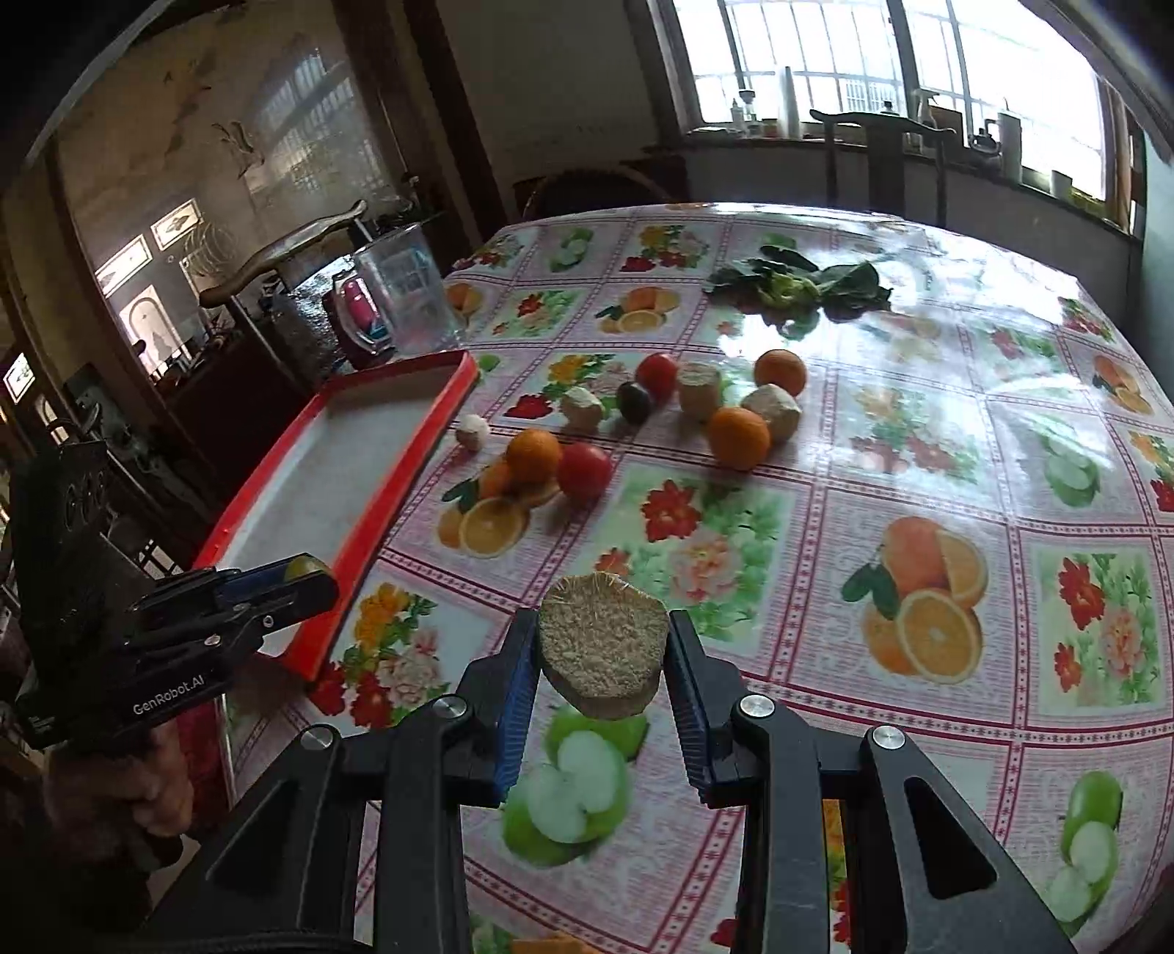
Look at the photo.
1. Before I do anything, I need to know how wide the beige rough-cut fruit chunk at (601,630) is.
Somewhere near 2.9 centimetres.
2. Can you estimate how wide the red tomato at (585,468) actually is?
My estimate is 2.9 centimetres.
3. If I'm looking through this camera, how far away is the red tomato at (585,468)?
24.5 centimetres.
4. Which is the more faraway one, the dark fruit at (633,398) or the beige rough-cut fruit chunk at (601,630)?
That would be the dark fruit.
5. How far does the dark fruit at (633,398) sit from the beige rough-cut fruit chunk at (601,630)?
Looks like 21.0 centimetres.
